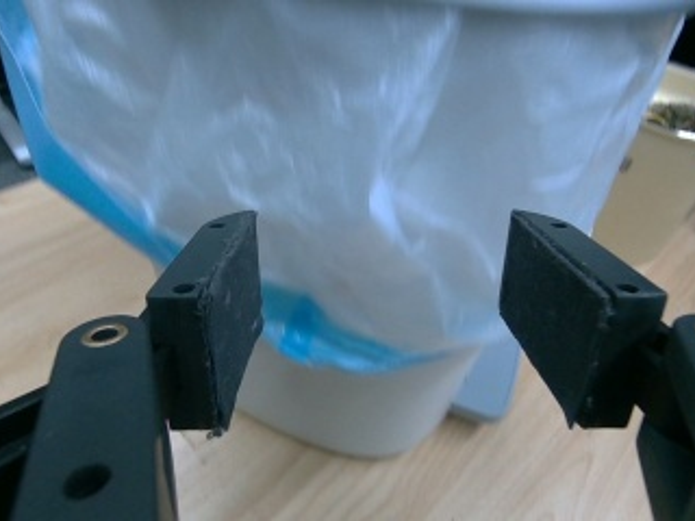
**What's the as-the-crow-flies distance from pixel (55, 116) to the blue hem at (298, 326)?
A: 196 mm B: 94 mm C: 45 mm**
B

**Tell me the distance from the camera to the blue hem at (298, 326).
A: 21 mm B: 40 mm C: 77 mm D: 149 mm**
D

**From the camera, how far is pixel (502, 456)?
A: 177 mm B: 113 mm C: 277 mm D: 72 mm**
C

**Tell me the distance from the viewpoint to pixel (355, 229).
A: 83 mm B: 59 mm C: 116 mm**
C

